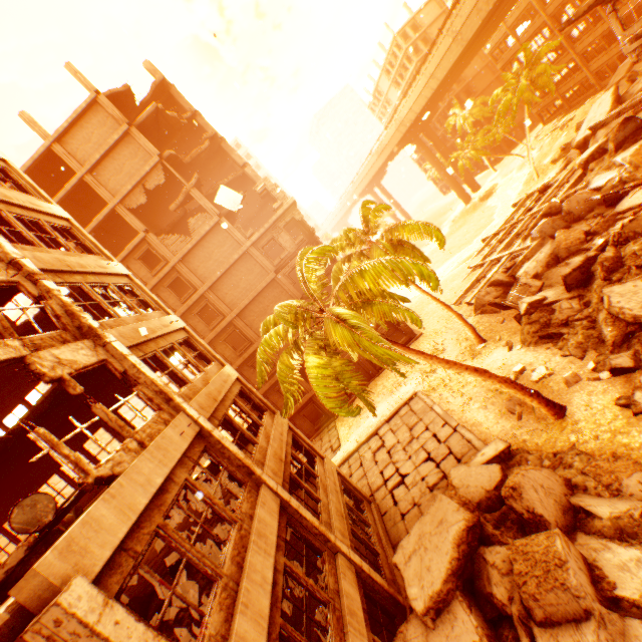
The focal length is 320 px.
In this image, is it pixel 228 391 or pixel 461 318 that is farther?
pixel 461 318

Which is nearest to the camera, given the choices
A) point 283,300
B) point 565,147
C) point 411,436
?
point 411,436

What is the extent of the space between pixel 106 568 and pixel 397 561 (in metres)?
8.32

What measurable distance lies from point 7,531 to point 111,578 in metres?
15.2

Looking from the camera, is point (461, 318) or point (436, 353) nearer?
point (461, 318)

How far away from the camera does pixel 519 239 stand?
25.3m

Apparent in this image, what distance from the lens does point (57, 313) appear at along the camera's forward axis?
7.88m

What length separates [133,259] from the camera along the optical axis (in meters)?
25.8

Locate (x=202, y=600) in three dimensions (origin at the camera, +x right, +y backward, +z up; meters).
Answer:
(-2.37, -6.40, -5.57)

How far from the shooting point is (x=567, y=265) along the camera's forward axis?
1454cm

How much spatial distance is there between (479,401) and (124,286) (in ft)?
53.0

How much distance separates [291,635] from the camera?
20.0 ft

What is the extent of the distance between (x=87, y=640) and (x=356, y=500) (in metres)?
12.5

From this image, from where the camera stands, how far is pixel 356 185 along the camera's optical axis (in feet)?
256

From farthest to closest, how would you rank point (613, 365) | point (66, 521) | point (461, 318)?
point (461, 318)
point (613, 365)
point (66, 521)

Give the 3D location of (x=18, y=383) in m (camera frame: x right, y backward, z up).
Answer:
(-12.26, -13.01, -2.54)

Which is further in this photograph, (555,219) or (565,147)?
(565,147)

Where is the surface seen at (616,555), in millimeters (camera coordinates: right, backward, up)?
(6191, -6727, -4908)

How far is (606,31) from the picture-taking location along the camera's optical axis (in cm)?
3772

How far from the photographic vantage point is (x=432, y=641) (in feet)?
25.0

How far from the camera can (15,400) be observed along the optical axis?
13.2 meters

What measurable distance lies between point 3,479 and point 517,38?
6917cm

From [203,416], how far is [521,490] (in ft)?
28.1
